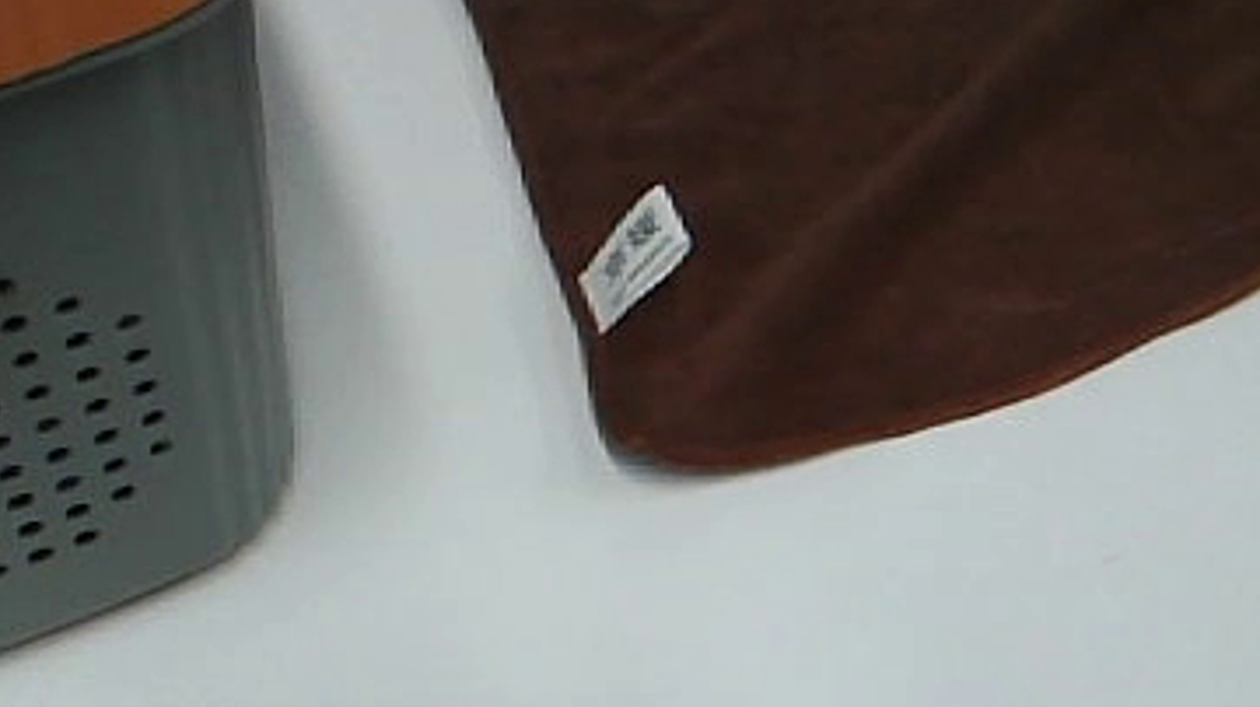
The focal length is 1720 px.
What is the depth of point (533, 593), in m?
0.43
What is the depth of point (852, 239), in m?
0.48
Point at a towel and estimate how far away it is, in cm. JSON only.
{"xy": [985, 92], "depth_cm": 51.5}
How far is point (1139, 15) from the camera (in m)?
0.55
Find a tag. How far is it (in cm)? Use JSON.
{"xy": [635, 253], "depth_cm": 46.3}
